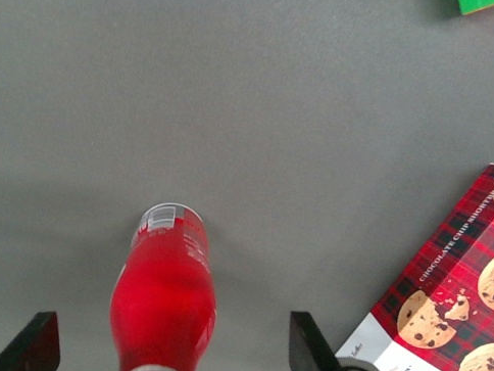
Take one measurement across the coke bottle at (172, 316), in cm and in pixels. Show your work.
Real span: about 4.8 cm
Opposite edges: (110, 315), (215, 318)
Span in the image = sqrt((215 - 110)^2 + (318 - 315)^2) = 105 px
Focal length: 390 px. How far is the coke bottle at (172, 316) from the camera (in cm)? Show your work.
Distance = focal length * real span / span in the image = 390 * 4.8 / 105 = 17.8 cm
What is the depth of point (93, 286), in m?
0.304
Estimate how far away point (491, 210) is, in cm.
26.7
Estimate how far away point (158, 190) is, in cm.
28.9
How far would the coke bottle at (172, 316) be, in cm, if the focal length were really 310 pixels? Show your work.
Distance = focal length * real span / span in the image = 310 * 4.8 / 105 = 14.2 cm
